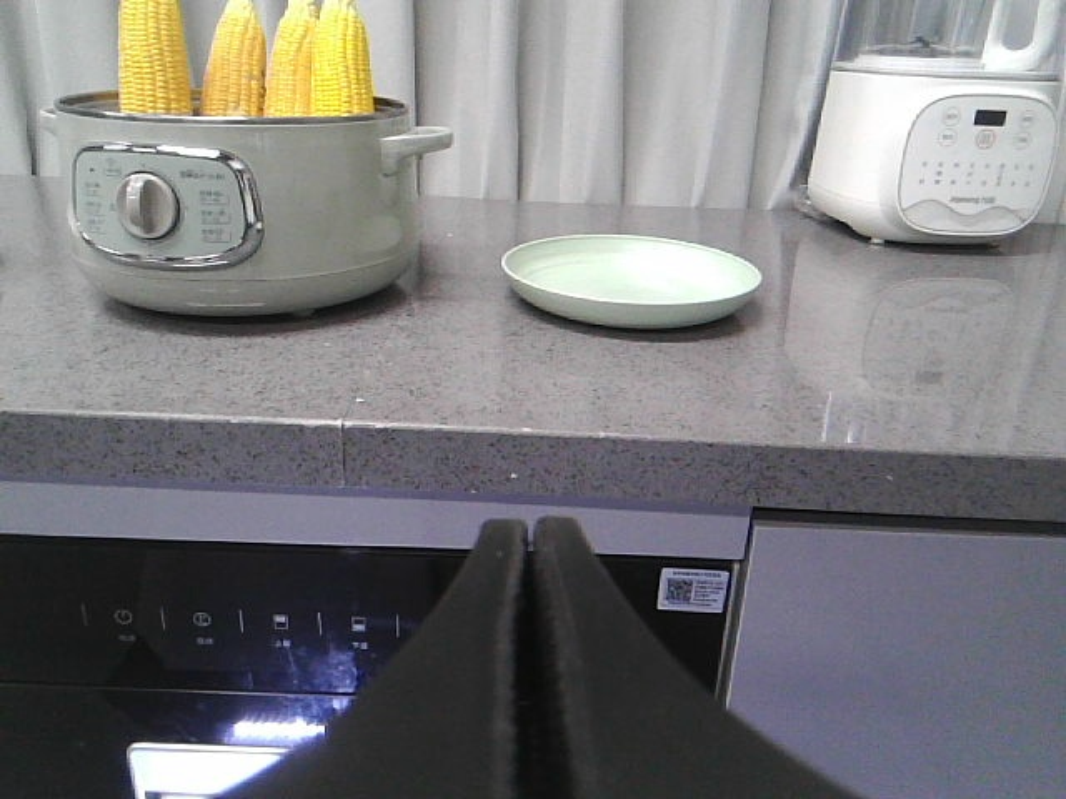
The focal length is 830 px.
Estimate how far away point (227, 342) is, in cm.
53.7
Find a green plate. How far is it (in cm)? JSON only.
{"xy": [617, 282], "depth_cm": 67.9}
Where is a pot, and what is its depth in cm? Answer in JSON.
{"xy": [202, 215], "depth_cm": 50.6}
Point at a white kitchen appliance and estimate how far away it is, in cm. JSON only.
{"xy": [938, 132], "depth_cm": 78.1}
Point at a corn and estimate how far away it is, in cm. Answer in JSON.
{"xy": [154, 50], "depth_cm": 60.1}
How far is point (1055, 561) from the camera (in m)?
0.47
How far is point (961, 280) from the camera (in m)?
0.74
